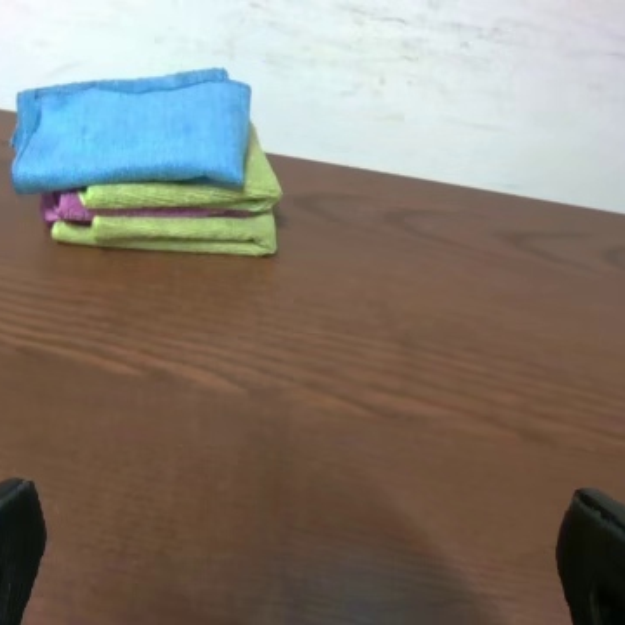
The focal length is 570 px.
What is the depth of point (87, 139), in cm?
40.0
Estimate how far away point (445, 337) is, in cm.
39.6
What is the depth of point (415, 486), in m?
0.292
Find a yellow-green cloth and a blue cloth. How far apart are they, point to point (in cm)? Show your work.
Yellow-green cloth: at (210, 235), depth ≈ 42.9 cm
Blue cloth: at (148, 129), depth ≈ 40.8 cm
Difference in the image plane ≈ 8.5 cm
Depth difference = 42.9 - 40.8 = 2.1 cm
Straight-line distance = sqrt(difference in the image plane^2 + depth difference^2) = sqrt(8.5^2 + 2.1^2) = 8.8 cm
